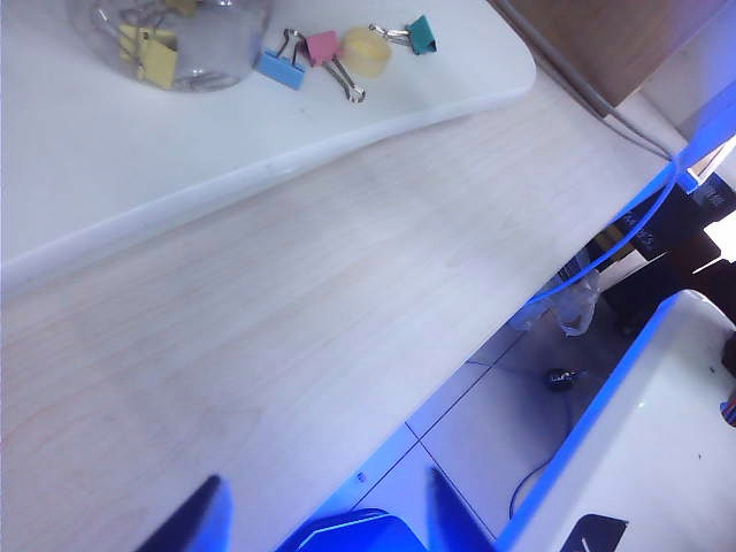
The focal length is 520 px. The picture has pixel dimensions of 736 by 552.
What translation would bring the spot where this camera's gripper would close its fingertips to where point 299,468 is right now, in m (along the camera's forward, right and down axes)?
(0.171, -0.030, 0.059)

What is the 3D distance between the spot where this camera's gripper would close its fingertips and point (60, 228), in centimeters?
17.8

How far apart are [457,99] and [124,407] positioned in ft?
0.952

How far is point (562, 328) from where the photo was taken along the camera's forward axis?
1353mm

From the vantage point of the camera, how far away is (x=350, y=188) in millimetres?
372

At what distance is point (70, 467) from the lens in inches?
8.86

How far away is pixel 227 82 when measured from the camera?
0.949 feet

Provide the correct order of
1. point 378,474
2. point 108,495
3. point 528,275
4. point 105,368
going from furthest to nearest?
point 378,474
point 528,275
point 105,368
point 108,495

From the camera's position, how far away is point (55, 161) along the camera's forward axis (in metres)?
0.225

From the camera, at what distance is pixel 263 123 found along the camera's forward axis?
0.944 feet

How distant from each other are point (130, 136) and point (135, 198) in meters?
0.035

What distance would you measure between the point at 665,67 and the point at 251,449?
64.2 centimetres

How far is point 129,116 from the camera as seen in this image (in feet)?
0.828

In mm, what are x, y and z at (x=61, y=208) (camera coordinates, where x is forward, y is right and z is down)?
(217, -131, -28)

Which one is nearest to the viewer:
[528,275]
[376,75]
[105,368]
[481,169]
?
[105,368]

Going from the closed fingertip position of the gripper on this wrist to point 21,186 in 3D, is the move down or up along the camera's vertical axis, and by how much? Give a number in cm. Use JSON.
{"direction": "up", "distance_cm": 7.5}

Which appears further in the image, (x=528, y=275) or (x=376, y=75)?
(x=528, y=275)

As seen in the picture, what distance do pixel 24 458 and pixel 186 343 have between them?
0.083 m

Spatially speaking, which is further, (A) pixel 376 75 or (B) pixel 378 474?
(B) pixel 378 474

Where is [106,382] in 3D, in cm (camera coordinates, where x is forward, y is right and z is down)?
(24.7, -12.8, 4.9)

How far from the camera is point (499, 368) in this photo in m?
1.283

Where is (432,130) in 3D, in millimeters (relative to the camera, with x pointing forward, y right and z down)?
(445, 47, -125)

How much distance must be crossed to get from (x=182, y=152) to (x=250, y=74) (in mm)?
74

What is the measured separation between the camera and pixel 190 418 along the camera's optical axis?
255 mm

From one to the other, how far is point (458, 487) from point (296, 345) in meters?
0.910

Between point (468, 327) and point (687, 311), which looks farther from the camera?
point (687, 311)

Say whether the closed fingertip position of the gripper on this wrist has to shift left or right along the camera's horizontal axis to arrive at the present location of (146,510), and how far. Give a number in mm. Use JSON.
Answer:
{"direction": "left", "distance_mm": 92}
